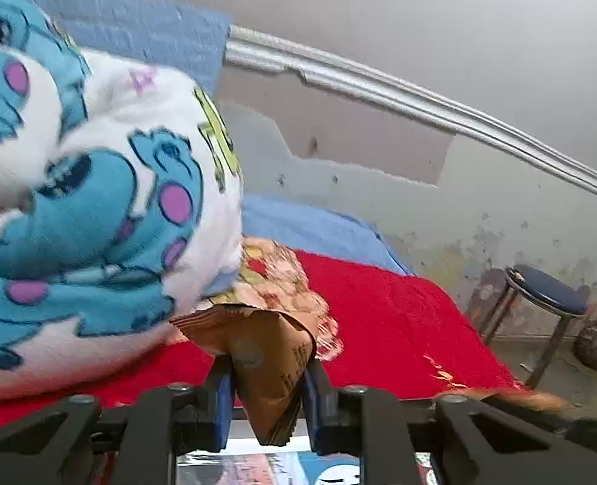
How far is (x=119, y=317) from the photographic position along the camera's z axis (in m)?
0.340

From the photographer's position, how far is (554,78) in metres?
1.321

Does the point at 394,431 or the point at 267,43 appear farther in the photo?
the point at 267,43

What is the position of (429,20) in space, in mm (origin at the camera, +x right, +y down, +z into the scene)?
(374, -624, 1123)

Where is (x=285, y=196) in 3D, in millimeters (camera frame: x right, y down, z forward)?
(-34, -124, 1216)

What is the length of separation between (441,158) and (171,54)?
0.828m

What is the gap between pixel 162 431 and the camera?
0.255 ft

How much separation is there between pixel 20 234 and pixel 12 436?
11.42 inches

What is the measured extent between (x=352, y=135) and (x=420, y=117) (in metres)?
0.218

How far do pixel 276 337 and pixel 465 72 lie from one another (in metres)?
1.323

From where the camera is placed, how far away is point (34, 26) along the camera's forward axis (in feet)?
1.387

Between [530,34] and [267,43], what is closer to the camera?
[267,43]

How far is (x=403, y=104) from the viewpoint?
1205mm

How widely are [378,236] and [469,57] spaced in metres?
0.661

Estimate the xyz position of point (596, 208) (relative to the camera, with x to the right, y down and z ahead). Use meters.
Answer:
(1.292, -0.158, 1.642)

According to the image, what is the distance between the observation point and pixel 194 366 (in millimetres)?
437

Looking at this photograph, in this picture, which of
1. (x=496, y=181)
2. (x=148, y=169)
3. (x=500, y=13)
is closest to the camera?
(x=148, y=169)

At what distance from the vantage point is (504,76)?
126.1 cm

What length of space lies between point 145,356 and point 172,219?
6.10 inches

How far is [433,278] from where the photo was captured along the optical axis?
1.491 meters

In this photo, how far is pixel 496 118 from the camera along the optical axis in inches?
51.63

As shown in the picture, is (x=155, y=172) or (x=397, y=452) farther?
(x=155, y=172)

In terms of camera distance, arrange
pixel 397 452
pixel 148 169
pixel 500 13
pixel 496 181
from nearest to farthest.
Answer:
pixel 397 452 < pixel 148 169 < pixel 500 13 < pixel 496 181
